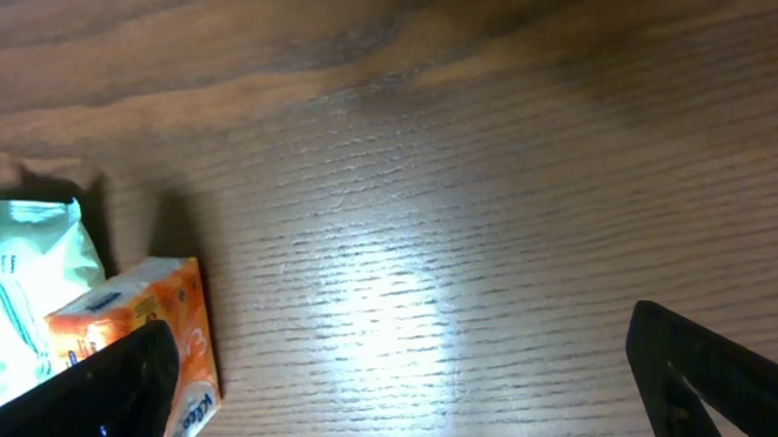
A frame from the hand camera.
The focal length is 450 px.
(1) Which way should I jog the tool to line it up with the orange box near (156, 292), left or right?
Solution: Left.
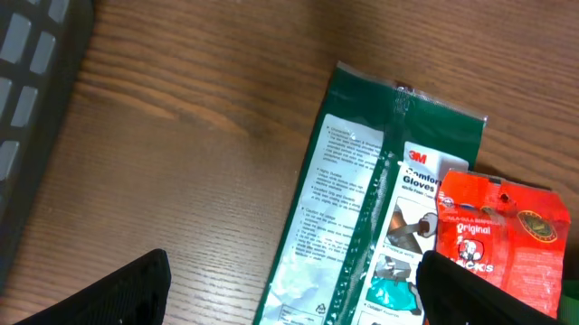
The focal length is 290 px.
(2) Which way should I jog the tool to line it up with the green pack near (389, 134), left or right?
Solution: Right.
